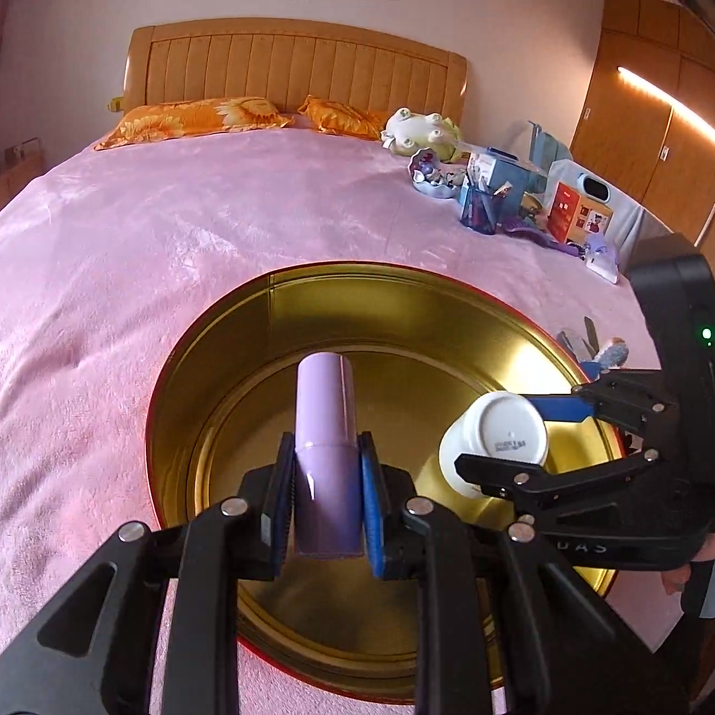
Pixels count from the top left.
(1) From the camera's viewpoint, would 'go right of the white jar' be a good hint for finding the lilac tube? Answer in JSON.
Solution: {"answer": "no"}
(2) Does dragging the pen holder at <481, 207> rightward take it away from the middle of the image? Answer in JSON.
Solution: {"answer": "yes"}
(3) Using a heat-style depth colormap where near is light and far is dark, would the white jar or the lilac tube be the lighter patch? Answer the white jar or the lilac tube. Answer in JSON.
Solution: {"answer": "the lilac tube"}
(4) Measured horizontally, which side edge of the photo is a longer distance from the white jar: right or left? Answer in JSON.
Solution: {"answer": "left"}
